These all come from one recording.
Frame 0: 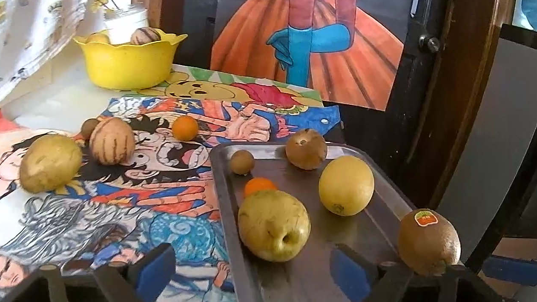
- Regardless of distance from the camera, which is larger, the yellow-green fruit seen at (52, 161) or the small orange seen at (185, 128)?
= yellow-green fruit
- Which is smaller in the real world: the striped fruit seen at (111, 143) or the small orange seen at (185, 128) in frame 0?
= small orange
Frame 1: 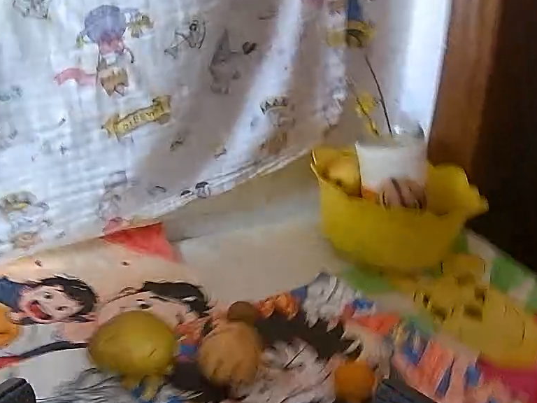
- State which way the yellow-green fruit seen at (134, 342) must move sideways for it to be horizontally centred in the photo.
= right
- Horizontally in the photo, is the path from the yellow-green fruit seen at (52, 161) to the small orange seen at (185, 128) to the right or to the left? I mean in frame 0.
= right
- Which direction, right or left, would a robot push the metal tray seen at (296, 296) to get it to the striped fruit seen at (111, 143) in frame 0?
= left
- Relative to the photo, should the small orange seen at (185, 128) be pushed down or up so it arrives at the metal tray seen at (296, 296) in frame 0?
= down
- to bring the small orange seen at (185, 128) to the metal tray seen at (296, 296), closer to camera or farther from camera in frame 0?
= closer
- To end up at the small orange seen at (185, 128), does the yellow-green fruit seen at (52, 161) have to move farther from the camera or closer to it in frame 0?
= farther
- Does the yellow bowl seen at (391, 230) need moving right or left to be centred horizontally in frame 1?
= left
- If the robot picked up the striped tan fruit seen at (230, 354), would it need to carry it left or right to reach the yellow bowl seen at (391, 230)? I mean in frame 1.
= right
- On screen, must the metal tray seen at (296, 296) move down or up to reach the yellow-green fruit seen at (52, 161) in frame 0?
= up
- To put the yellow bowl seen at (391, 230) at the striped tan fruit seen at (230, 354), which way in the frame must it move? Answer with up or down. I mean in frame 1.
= down
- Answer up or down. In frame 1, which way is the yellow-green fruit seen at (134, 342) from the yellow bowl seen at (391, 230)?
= down
